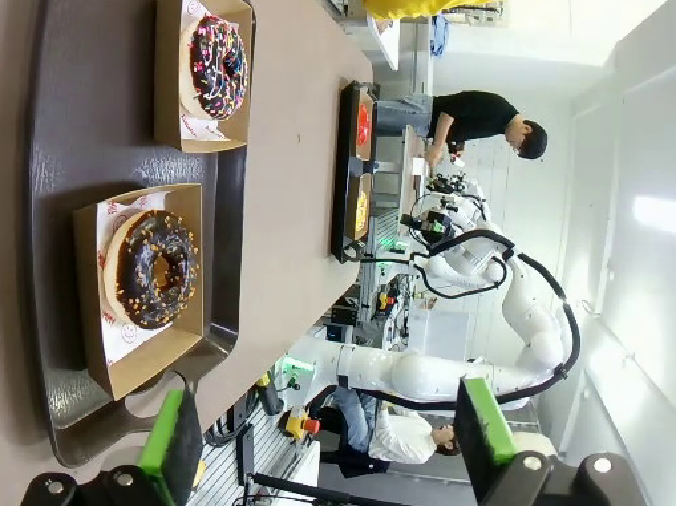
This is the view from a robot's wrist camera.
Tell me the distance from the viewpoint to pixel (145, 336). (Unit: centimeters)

37.1 cm

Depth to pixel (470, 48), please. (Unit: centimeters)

417.9 cm

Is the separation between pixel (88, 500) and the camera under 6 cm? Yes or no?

no

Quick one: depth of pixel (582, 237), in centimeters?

437.0 cm

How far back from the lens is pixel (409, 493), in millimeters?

3691 mm

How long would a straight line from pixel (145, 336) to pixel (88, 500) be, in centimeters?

30.6 cm

